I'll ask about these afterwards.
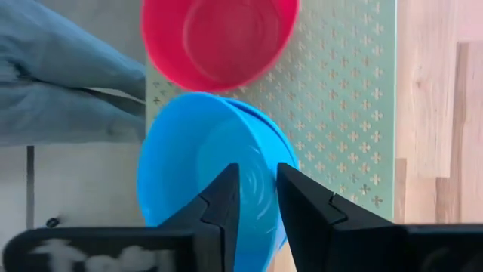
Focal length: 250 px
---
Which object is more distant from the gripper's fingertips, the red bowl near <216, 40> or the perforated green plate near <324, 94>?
The red bowl.

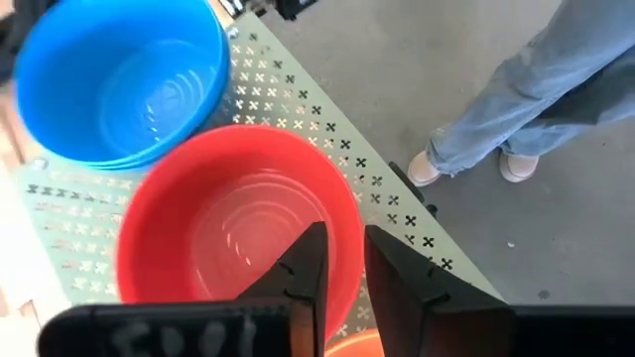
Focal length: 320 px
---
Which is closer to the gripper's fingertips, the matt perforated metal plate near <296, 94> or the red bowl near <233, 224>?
The red bowl.

